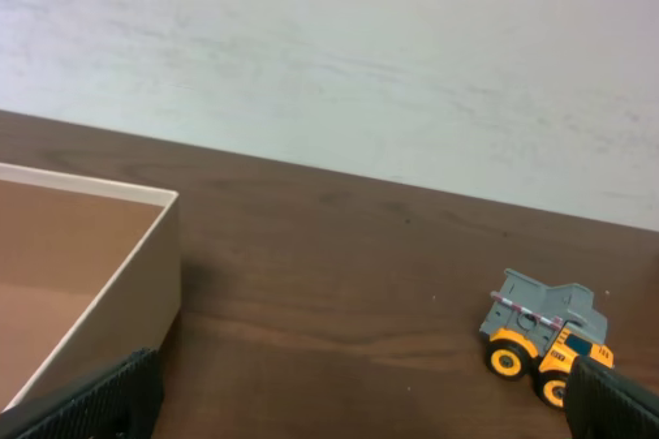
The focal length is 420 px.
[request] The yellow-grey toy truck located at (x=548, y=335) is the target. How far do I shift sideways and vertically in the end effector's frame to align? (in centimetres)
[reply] The in-plane displacement from the gripper axis to the yellow-grey toy truck located at (x=548, y=335) amounts to 14.0cm right and 12.6cm down.
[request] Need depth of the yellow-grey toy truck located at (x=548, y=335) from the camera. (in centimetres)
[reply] The z-distance from the camera to the yellow-grey toy truck located at (x=548, y=335) is 30.9cm.
